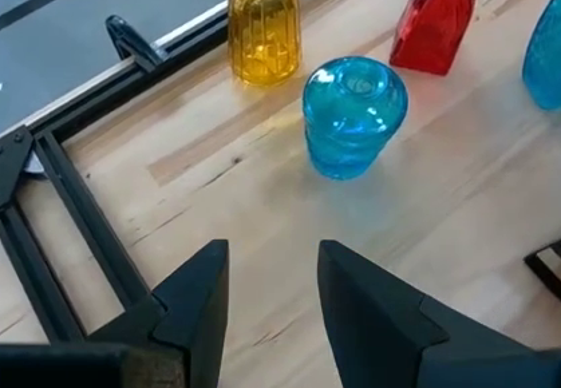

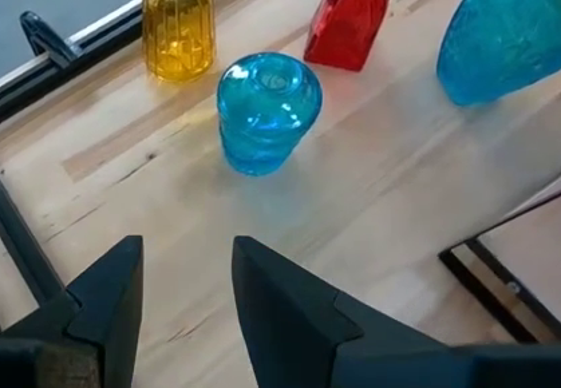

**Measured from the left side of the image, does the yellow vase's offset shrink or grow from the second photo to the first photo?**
grow

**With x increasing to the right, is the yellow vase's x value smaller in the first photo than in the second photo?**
no

